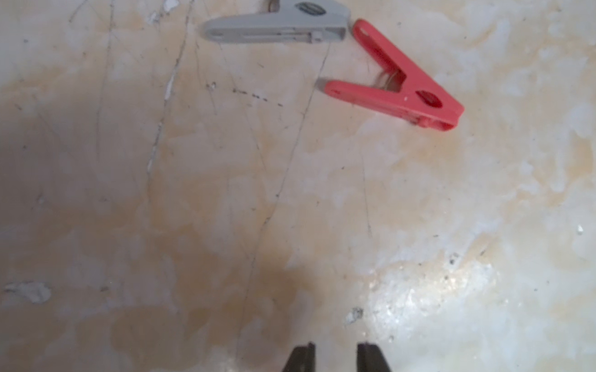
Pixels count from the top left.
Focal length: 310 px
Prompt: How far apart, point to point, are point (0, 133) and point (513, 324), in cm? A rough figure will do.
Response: 22 centimeters

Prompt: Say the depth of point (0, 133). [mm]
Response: 129 millimeters

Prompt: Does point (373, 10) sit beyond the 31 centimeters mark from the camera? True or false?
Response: false

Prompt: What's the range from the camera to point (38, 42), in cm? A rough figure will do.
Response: 13 centimeters

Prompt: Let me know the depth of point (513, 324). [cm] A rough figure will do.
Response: 13 centimeters

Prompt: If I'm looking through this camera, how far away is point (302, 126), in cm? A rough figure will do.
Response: 13 centimeters

